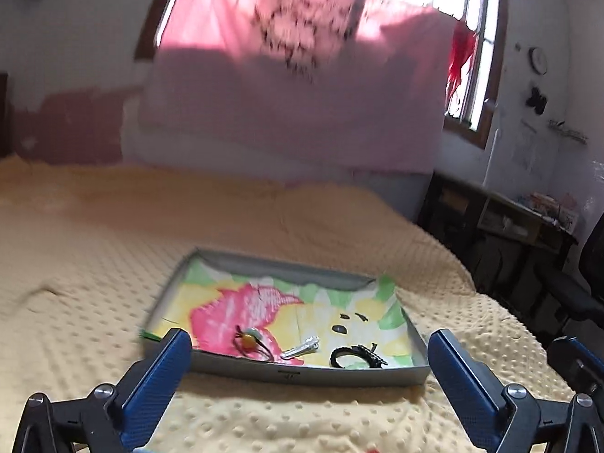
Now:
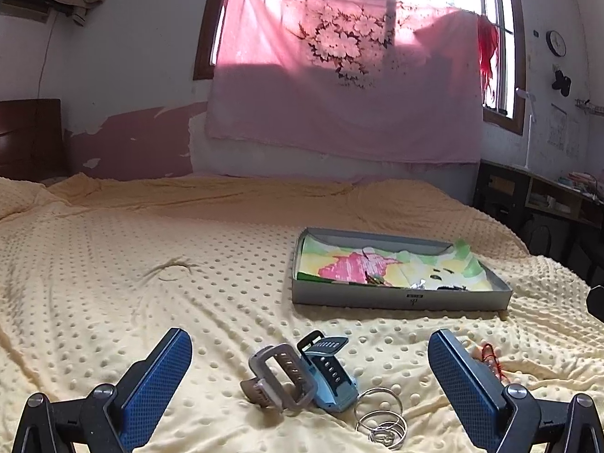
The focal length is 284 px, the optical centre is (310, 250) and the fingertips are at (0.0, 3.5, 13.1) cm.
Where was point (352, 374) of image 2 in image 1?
out of view
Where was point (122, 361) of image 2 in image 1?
out of view
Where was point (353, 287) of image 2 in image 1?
[205, 356]
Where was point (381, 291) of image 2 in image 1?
[242, 364]
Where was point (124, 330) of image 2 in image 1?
out of view
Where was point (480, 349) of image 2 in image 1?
out of view
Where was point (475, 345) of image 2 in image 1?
[356, 451]
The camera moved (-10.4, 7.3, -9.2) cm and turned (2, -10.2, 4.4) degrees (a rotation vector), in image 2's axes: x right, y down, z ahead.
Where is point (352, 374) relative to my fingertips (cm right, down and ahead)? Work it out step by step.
In image 1: out of view, so can't triangulate
Depth: about 25.9 cm
Right of the camera: about 4.1 cm
Down from the camera: about 12.2 cm
Offset = (right, down, depth) - fingertips = (4.1, 12.2, 25.9) - (0.0, 3.5, 13.1) = (4.1, 8.7, 12.8) cm
Is that point where the fingertips would close? no
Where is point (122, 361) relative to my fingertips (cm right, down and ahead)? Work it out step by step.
In image 1: out of view, so can't triangulate
Depth: about 20.1 cm
Right of the camera: about -17.1 cm
Down from the camera: about 10.0 cm
Offset = (right, down, depth) - fingertips = (-17.1, 10.0, 20.1) - (0.0, 3.5, 13.1) = (-17.1, 6.5, 7.0) cm
Is that point where the fingertips would close? no
